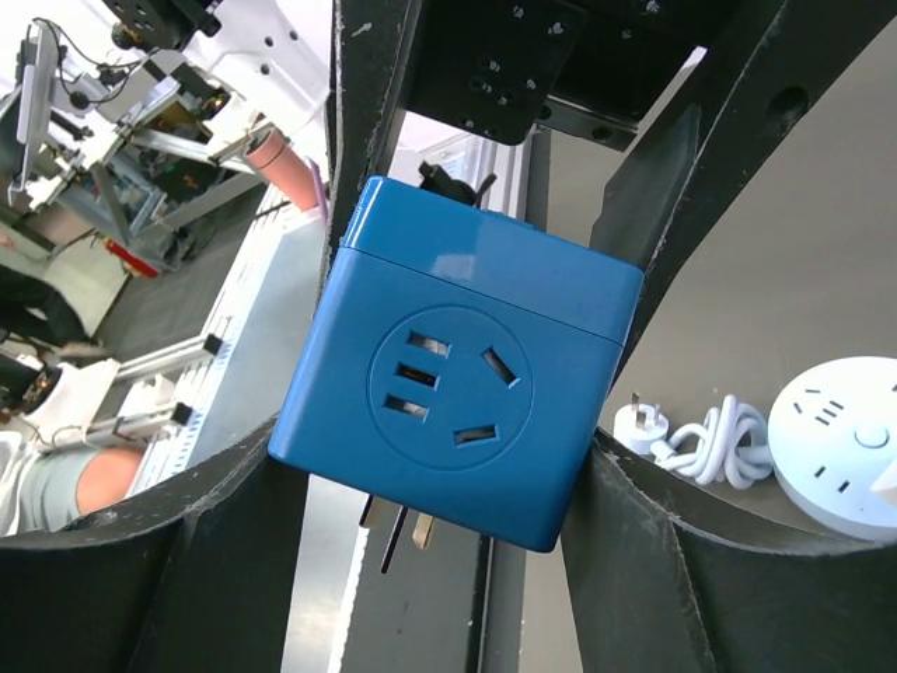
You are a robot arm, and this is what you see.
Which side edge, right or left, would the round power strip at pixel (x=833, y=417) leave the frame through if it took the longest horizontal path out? left
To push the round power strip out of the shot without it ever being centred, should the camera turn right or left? left
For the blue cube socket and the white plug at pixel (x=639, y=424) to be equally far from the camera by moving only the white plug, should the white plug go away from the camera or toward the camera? toward the camera
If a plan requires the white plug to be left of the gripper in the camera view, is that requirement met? no
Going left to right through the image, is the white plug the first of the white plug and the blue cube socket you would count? no
